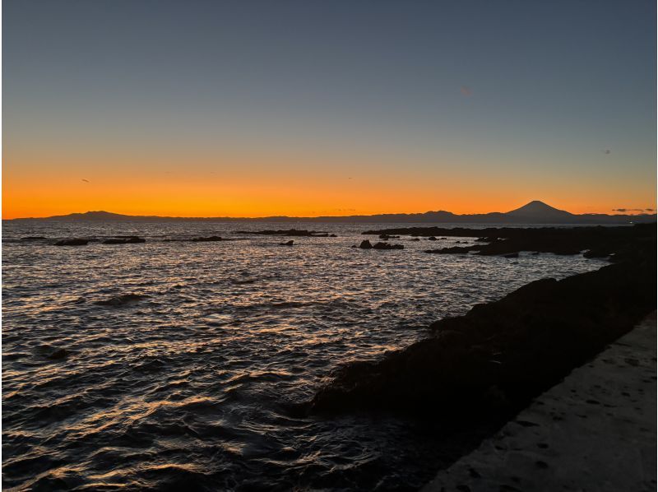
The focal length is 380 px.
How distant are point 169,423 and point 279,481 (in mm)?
3496

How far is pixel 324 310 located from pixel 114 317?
10134mm

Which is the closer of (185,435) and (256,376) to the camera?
(185,435)

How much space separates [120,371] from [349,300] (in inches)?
521

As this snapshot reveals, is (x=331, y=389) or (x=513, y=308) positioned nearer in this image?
(x=331, y=389)

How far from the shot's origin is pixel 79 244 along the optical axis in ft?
237

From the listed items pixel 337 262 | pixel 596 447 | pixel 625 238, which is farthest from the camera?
pixel 625 238

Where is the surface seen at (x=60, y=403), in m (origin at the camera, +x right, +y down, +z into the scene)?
(-6.74, 3.95, 9.58)

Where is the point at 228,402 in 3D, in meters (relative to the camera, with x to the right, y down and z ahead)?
(-2.55, 3.96, 9.65)

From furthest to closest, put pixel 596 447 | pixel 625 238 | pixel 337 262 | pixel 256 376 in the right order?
pixel 625 238 → pixel 337 262 → pixel 256 376 → pixel 596 447

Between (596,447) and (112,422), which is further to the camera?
(112,422)

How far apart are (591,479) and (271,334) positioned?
39.0 feet

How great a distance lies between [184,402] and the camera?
31.7 feet

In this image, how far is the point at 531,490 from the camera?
547 centimetres

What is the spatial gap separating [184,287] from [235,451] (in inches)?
847

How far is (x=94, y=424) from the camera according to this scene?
8570mm

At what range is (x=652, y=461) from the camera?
5.95 m

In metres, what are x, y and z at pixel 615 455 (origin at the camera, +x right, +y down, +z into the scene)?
(4.62, 3.38, 6.15)

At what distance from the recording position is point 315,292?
83.6 feet

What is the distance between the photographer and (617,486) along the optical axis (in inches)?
215

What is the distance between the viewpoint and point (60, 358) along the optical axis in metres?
12.7

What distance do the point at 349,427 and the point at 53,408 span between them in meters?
7.30

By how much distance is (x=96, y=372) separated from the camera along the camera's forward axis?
11.6 m
